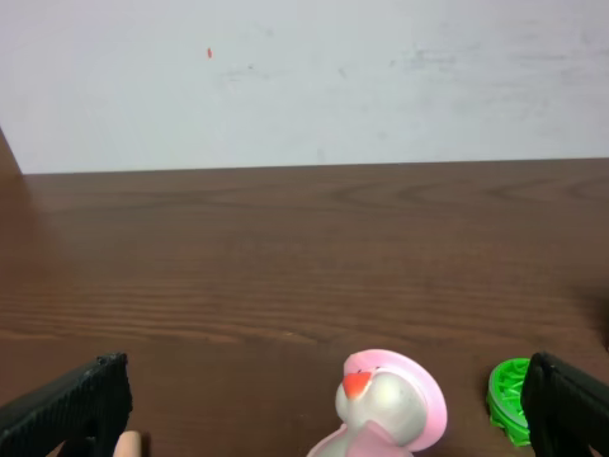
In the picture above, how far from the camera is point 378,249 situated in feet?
1.386

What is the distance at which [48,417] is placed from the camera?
7.0 cm

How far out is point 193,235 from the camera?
47.4 centimetres

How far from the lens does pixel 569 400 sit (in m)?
0.076

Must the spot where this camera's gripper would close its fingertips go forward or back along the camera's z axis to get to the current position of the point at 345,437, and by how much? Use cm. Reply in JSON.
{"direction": "forward", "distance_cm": 11.6}

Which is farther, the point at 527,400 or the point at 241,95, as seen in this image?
the point at 241,95

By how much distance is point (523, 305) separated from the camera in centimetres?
33.8

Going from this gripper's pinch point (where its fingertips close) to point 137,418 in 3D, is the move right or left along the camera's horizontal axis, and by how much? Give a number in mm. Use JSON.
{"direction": "left", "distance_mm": 114}

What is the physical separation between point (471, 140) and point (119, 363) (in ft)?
1.889

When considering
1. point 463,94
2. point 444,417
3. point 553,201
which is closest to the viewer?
point 444,417

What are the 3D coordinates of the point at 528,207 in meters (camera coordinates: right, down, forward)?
(0.261, -0.024, 0.468)

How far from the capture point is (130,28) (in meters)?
0.550

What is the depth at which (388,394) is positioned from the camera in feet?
0.742

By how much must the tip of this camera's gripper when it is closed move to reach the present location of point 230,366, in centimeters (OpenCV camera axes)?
(-5.8, 6.9, 21.4)

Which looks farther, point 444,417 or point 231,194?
point 231,194

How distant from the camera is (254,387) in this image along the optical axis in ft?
0.957

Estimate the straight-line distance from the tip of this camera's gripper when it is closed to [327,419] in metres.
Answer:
0.193

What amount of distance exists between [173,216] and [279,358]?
0.902 feet

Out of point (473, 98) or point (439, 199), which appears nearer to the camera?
point (439, 199)

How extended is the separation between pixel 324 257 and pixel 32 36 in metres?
0.508

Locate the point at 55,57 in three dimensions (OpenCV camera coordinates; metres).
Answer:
(-0.345, -0.237, 0.581)

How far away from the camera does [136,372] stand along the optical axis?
0.312 meters

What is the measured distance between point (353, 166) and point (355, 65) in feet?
0.458

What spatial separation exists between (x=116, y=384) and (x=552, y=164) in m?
0.622

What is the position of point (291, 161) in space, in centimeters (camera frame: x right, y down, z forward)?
(-1.9, -10.0, 62.1)

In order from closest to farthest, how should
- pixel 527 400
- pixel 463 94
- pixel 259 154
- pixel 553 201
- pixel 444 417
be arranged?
pixel 527 400
pixel 444 417
pixel 553 201
pixel 463 94
pixel 259 154

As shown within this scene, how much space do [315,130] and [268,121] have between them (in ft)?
0.224
